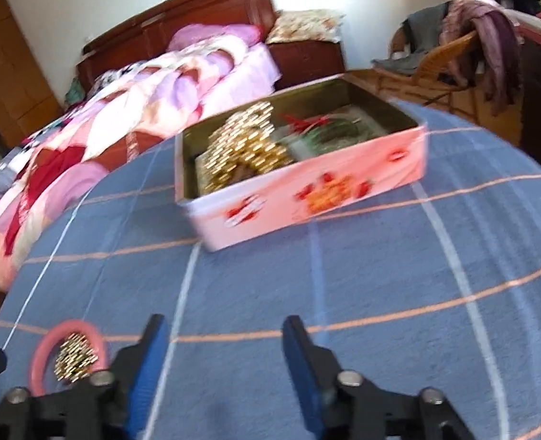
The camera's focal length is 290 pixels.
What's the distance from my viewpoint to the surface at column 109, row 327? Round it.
18cm
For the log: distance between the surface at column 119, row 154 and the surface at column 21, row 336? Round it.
52cm
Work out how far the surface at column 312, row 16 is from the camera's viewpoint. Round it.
168cm
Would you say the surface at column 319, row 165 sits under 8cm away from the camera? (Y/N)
N
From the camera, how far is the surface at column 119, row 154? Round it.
60cm
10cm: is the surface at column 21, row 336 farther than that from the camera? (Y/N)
Y
